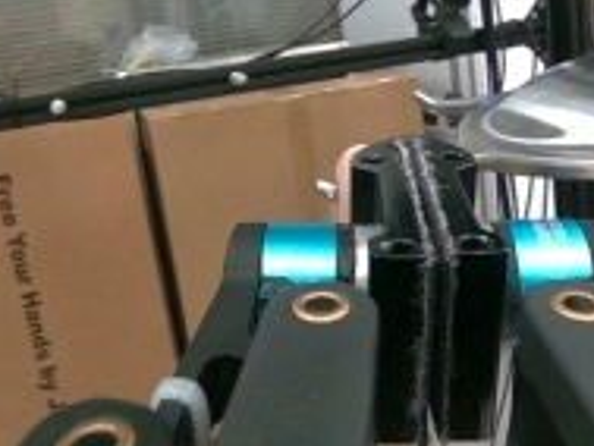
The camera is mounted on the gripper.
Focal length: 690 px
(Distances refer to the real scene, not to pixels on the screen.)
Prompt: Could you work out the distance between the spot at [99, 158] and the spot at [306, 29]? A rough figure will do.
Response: I'd say 123 centimeters.

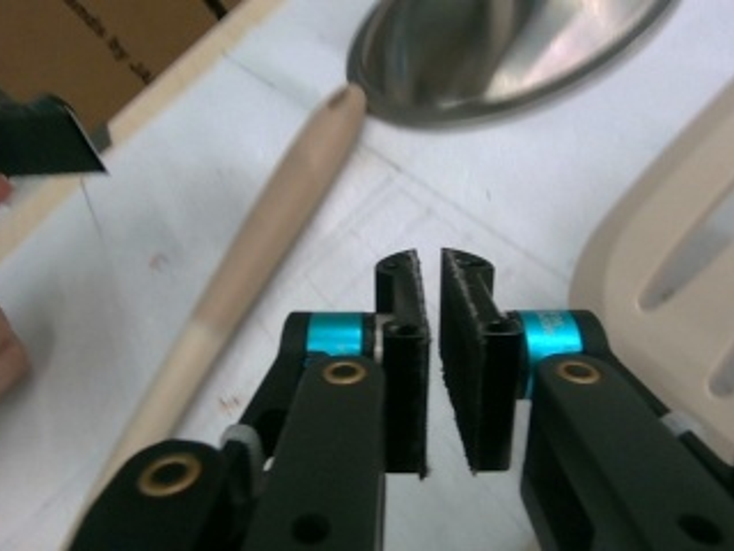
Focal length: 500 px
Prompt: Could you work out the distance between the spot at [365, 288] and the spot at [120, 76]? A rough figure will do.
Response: I'd say 169 centimeters.

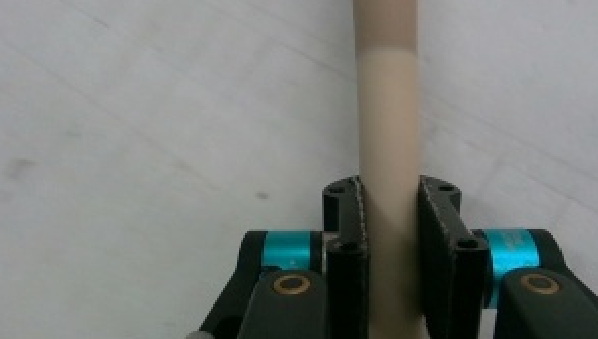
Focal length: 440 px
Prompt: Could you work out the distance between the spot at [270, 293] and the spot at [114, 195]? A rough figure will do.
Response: I'd say 9 centimeters.

